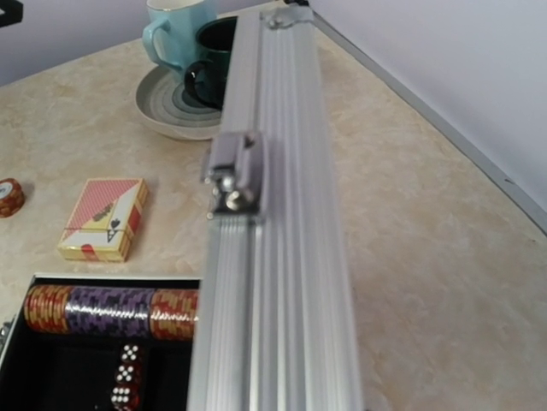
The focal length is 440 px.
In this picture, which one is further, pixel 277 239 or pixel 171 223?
pixel 171 223

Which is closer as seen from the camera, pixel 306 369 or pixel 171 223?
pixel 306 369

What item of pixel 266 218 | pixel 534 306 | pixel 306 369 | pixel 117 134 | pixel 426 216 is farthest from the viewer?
pixel 117 134

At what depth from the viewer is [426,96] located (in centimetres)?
52.0

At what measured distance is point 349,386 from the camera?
7.5cm

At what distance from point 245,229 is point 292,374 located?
0.111ft

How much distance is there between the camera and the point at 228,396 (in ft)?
0.24

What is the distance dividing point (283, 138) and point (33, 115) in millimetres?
576

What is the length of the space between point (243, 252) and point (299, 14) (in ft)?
0.37

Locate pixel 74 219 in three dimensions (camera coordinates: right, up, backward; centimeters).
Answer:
(-18.9, -1.3, -40.2)

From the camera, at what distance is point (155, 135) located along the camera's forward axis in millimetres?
508

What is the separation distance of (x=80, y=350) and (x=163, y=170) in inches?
8.34

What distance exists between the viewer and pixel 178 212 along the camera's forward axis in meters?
0.42

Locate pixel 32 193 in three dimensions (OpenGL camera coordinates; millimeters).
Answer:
(-271, 13, -461)

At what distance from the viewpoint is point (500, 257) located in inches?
14.21

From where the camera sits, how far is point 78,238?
38.6cm

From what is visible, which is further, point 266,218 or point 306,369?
point 266,218

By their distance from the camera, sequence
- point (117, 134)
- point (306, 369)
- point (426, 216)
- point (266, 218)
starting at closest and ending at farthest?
1. point (306, 369)
2. point (266, 218)
3. point (426, 216)
4. point (117, 134)

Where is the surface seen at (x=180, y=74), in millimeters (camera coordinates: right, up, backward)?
(-112, 166, -535)

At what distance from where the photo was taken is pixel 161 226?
1.359 feet

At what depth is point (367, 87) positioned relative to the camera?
0.54 metres

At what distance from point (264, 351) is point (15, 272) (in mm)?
399

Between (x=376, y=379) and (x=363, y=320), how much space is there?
0.161 feet
